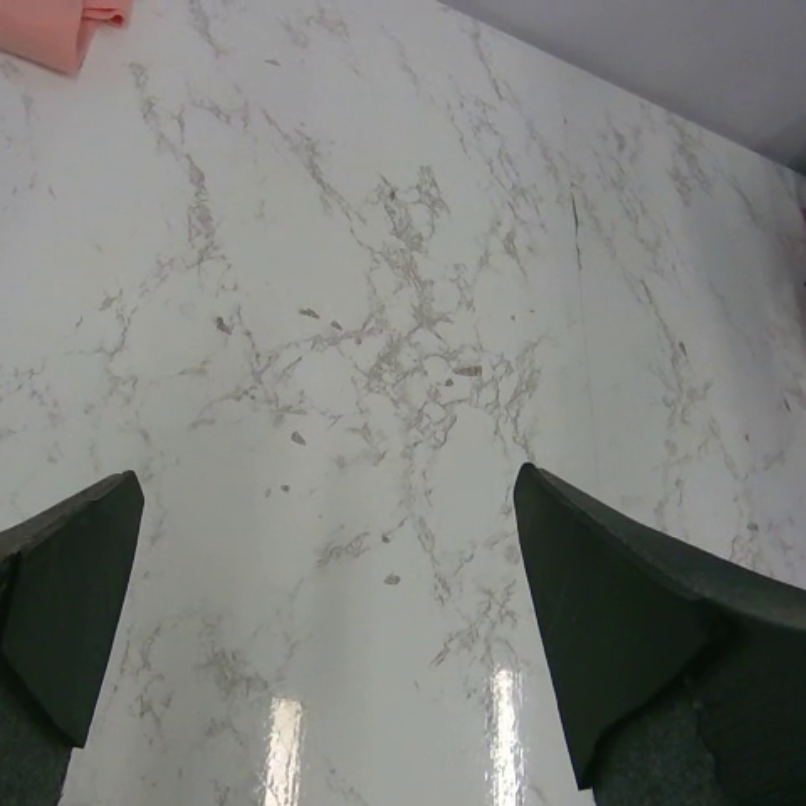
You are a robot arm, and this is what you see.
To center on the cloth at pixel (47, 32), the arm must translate left.
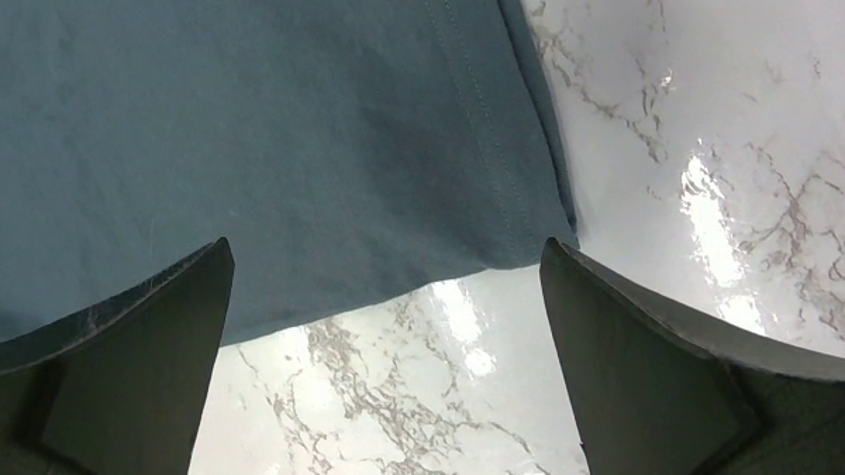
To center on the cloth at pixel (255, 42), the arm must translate left.
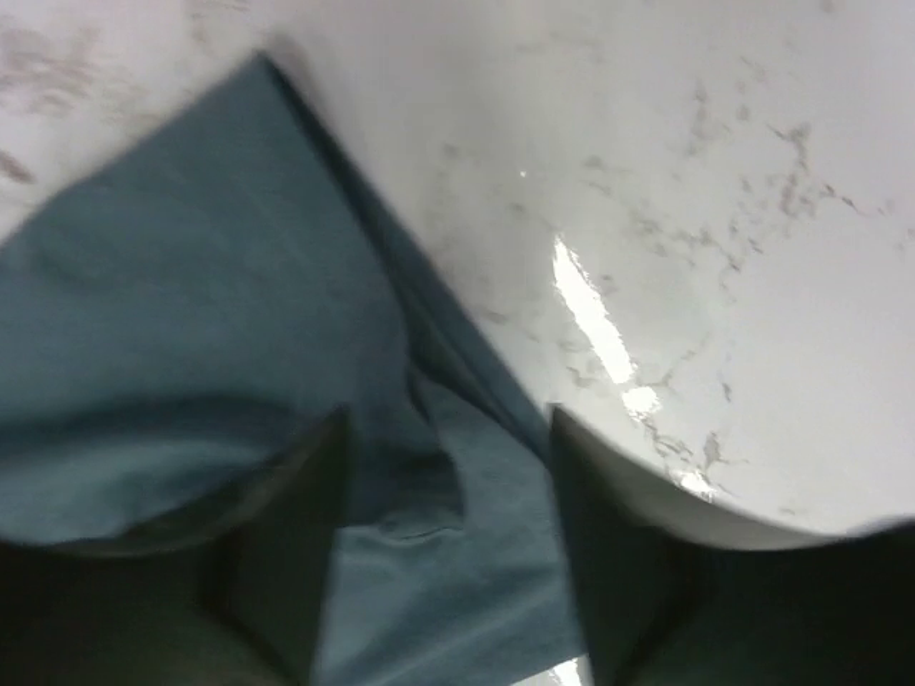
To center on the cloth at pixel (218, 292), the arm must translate left.
